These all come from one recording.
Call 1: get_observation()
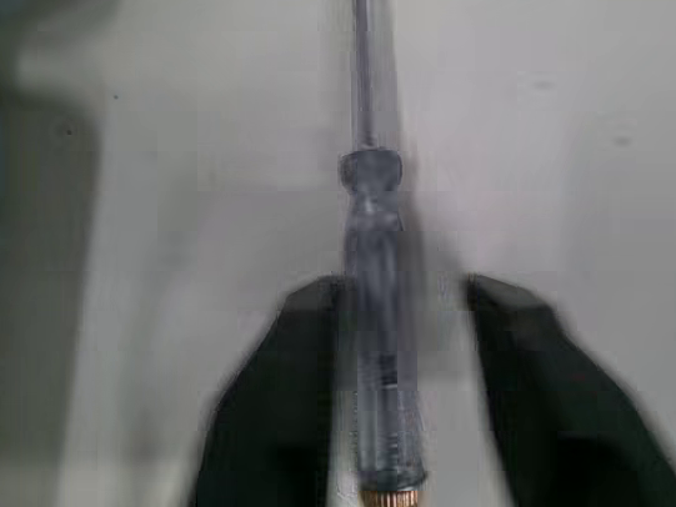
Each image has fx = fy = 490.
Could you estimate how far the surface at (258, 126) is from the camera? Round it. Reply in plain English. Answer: The z-distance from the camera to the surface at (258, 126) is 10cm.
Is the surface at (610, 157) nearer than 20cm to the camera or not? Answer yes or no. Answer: yes
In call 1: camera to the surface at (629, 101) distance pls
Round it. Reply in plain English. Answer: The distance from the camera to the surface at (629, 101) is 10cm.
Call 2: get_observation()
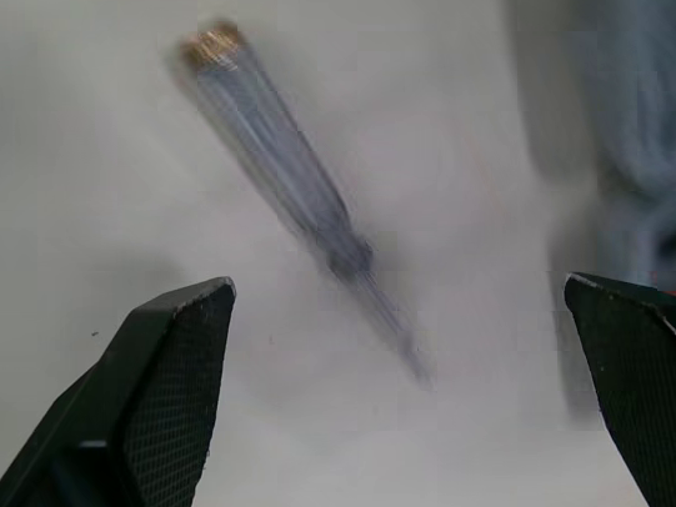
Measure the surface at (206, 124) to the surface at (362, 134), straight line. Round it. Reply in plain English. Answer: The estimated distance from the surface at (362, 134) to the surface at (206, 124) is 3cm.
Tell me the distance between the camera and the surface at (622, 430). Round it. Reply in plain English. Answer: Relative to the camera, the surface at (622, 430) sits at a depth of 8cm.
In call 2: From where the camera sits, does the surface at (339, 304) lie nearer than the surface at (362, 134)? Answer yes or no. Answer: no
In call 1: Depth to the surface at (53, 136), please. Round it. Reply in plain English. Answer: As far as I can tell, the surface at (53, 136) is 10cm from the camera.
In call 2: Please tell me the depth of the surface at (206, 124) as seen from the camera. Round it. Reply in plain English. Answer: The distance between the lens and the surface at (206, 124) is 10cm.
